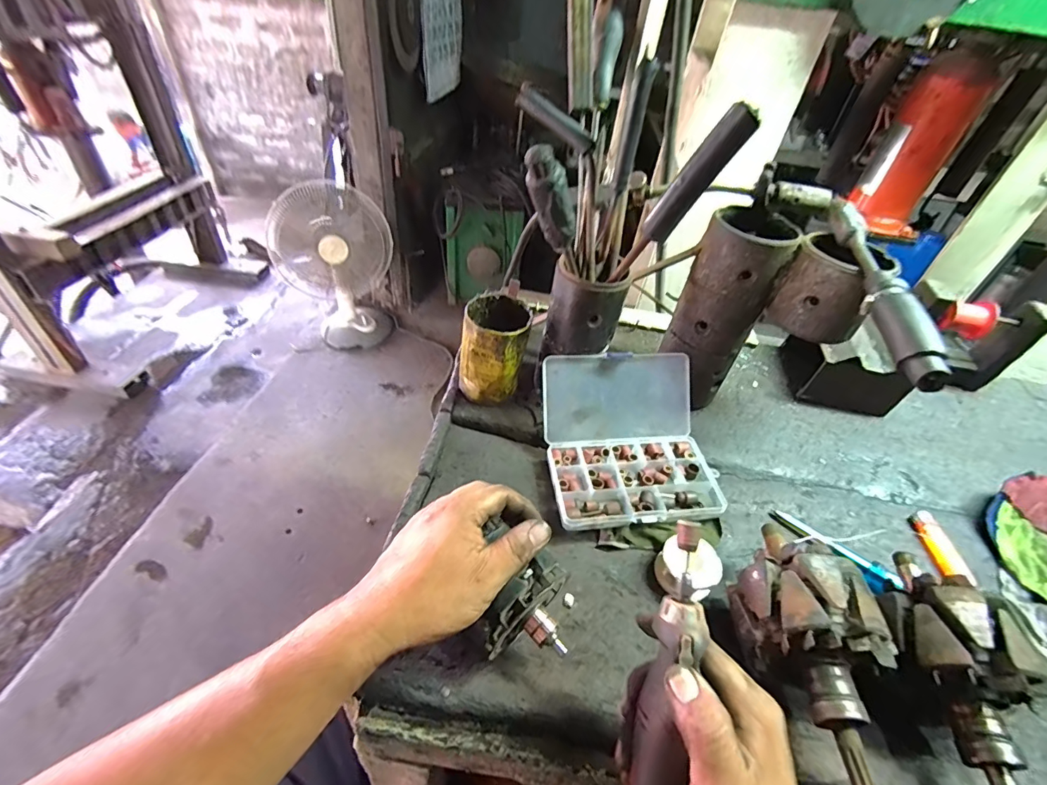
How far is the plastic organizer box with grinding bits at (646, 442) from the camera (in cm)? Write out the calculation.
Opposite edges: (548, 468), (711, 468)
Real span ≈ 17.7 cm
Apparent span = 711 - 548 = 163 px
Focal length ≈ 460 px
Distance from the camera = focal length * real span / apparent span = 460 * 17.7 / 163 = 50.0 cm
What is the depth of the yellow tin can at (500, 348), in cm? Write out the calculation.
Opposite edges: (500, 292), (485, 404)
Real span ≈ 13.5 cm
Apparent span = sqrt((500 - 485)^2 + (404 - 292)^2) = 113 px
Distance from the camera = focal length * real span / apparent span = 460 * 13.5 / 113 = 55.0 cm
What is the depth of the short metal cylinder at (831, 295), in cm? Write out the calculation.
Opposite edges: (870, 246), (817, 343)
Real span ≈ 11.4 cm
Apparent span = sqrt((870 - 817)^2 + (343 - 246)^2) = 111 px
Distance from the camera = focal length * real span / apparent span = 460 * 11.4 / 111 = 47.2 cm
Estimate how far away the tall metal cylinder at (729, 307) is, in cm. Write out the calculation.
Opposite edges: (789, 221), (691, 408)
Real span ≈ 24.9 cm
Apparent span = sqrt((789 - 691)^2 + (408 - 221)^2) = 211 px
Distance from the camera = focal length * real span / apparent span = 460 * 24.9 / 211 = 54.3 cm
